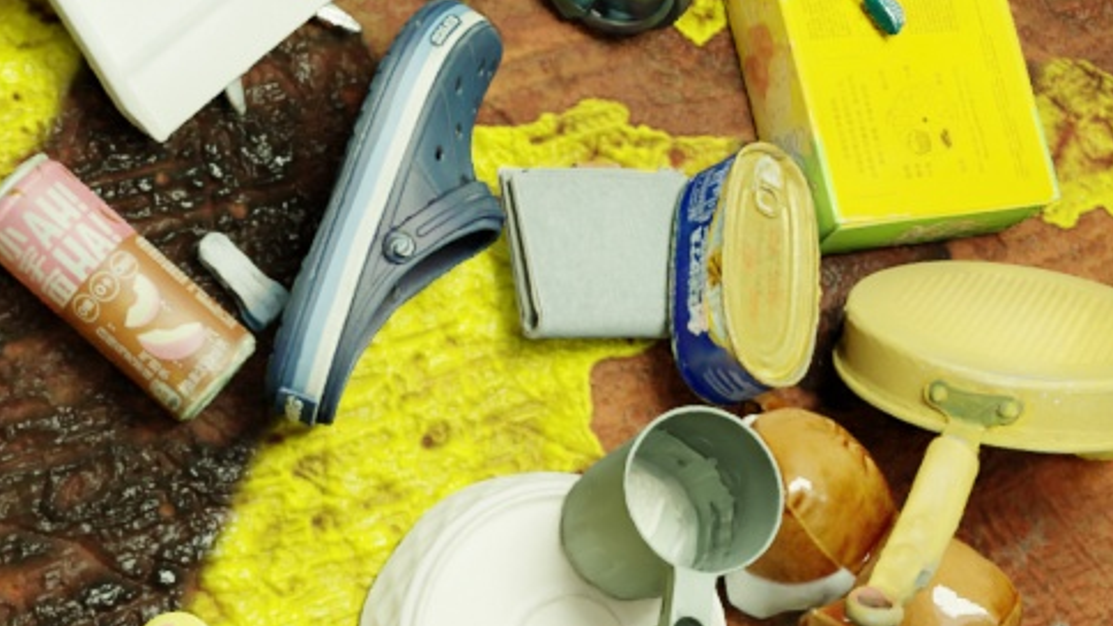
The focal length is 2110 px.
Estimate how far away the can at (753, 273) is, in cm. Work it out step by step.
Endpoints: (748, 144), (746, 401)
Real size ≈ 14.3 cm
Size in the image = √((748 − 746)² + (401 − 144)²) = 257 px
Depth = focal length × real size ÷ size in the image = 2110 × 14.3 ÷ 257 = 117.4 cm
